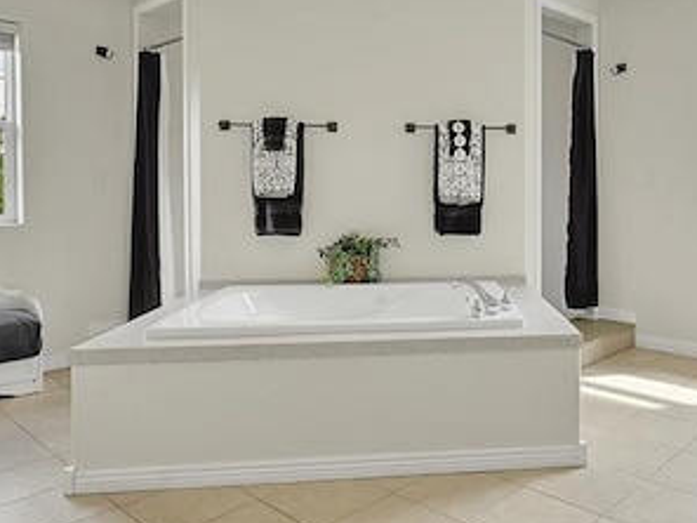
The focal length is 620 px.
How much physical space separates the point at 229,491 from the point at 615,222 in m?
2.93

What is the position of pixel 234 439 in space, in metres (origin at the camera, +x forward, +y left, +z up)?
(2.63, 0.40, -0.66)

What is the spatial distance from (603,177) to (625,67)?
2.58 feet

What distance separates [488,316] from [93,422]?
1564 mm

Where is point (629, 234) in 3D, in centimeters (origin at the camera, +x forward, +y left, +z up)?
(399, -196, 18)

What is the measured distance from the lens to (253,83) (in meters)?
3.71

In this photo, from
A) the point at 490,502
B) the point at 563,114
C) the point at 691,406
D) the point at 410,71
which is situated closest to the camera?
the point at 490,502

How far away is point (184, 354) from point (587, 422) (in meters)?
1.82

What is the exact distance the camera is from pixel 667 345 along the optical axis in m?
3.86

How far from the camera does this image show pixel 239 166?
12.4 feet

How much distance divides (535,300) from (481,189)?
802 millimetres

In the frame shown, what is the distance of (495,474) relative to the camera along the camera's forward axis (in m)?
2.48

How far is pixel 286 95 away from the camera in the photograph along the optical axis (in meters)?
3.70

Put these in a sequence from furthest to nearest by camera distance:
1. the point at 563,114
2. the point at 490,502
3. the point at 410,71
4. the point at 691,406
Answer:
the point at 563,114, the point at 410,71, the point at 691,406, the point at 490,502

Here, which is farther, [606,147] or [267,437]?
[606,147]

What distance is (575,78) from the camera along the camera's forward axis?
4.03 metres

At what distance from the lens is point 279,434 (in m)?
2.62

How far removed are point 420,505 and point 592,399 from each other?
1.34 m

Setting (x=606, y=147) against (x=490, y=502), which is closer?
(x=490, y=502)

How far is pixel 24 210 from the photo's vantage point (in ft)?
13.7

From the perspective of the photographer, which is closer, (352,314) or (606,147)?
(352,314)

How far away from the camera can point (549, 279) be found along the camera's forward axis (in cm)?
453

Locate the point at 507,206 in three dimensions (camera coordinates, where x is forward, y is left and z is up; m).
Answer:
(3.63, -0.98, 0.34)
